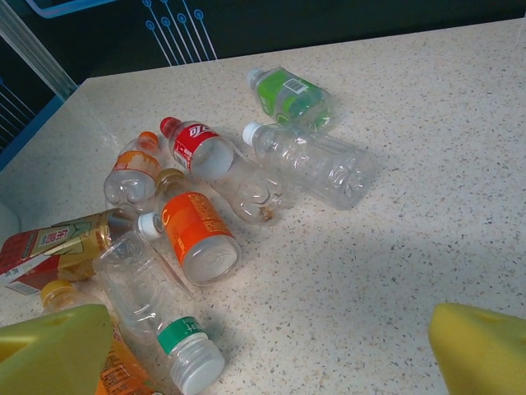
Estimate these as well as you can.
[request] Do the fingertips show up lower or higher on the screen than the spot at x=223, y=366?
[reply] higher
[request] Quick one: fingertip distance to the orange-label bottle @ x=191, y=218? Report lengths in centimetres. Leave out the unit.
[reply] 23.2
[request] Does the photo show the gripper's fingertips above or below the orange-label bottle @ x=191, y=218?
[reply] below
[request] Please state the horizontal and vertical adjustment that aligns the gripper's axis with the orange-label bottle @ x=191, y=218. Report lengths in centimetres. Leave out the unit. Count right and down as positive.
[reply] -7.3, 8.1
